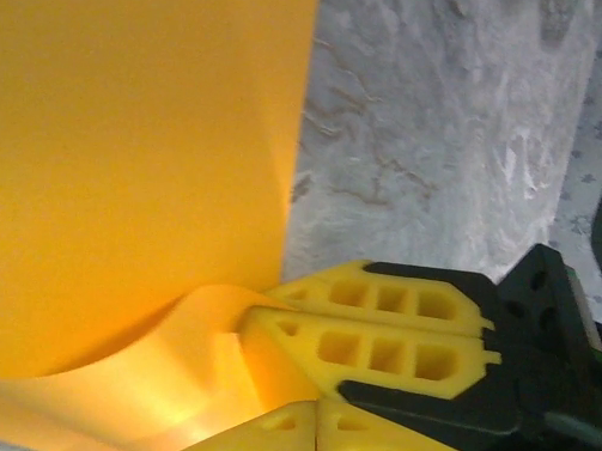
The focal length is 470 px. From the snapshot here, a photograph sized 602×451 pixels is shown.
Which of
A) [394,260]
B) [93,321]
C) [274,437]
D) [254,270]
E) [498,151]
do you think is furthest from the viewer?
[498,151]

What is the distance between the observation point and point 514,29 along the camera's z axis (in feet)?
0.874

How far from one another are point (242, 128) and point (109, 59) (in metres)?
0.038

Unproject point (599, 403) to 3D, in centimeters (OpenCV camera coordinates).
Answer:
(7.0, 4.2, 10.6)

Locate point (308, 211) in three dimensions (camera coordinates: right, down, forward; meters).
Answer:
(0.002, -0.004, 0.151)

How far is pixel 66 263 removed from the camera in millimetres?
91

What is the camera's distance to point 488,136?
0.900ft

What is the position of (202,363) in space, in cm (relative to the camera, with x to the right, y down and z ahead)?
(-2.6, 3.7, 12.3)

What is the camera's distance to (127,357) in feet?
0.338

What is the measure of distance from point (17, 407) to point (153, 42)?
0.076 m

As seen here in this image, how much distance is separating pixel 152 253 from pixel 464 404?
77mm

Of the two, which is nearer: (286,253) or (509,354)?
(509,354)

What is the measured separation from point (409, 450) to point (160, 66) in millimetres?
86

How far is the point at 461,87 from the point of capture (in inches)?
8.93

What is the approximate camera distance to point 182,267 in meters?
0.114

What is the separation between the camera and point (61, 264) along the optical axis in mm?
91

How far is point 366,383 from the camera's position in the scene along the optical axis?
0.344ft

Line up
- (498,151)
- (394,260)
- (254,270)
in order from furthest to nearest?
(498,151) → (394,260) → (254,270)

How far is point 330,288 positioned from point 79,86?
3.18 inches

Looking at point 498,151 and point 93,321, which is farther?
point 498,151

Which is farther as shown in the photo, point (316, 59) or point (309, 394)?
point (316, 59)

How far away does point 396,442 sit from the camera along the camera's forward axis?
0.231 ft
